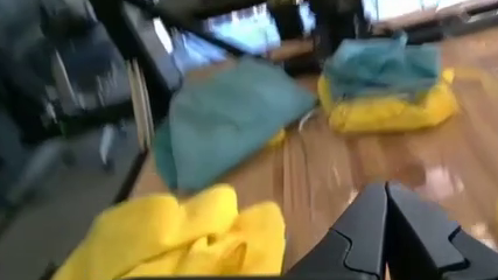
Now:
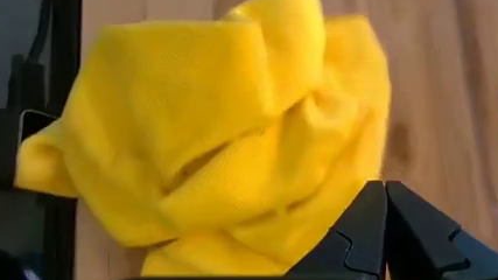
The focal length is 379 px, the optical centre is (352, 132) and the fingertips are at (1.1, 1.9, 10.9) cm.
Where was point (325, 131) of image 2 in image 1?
[205, 252]
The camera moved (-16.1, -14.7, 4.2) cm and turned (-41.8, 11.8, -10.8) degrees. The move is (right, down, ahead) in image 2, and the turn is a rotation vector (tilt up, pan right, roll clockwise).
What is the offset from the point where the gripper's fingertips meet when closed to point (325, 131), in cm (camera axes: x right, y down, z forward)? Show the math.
Same point in image 1: (205, 252)
Lens distortion: small
Without the rotation = (205, 252) rotated by (41.8, -11.8, 10.8) degrees = (92, -88)
Parallax in x = 92 − 325 = -233 px
Pixels from centre = 92 − 352 = -260 px
Depth = (focal length × move right − pixels from centre × move ahead) ÷ parallax = (379 × (-16.1) − (-260) × 4.2) ÷ (-233) = (-6101.9 − (-1092)) ÷ (-233) = -5009.9 ÷ (-233) = 21.5 cm
Right of the camera = (x − centre x) × depth ÷ focal length = (325 − 352) × 21.5 ÷ 379 = -1.5 cm
Down from the camera = (y − centre y) × depth ÷ focal length = (131 − 132) × 21.5 ÷ 379 = -0.1 cm
Offset = (right, down, depth) − fingertips = (-1.5, -0.1, 21.5) − (1.1, 1.9, 10.9) = (-2.6, -2.0, 10.6) cm
Is that point where the fingertips would close? no
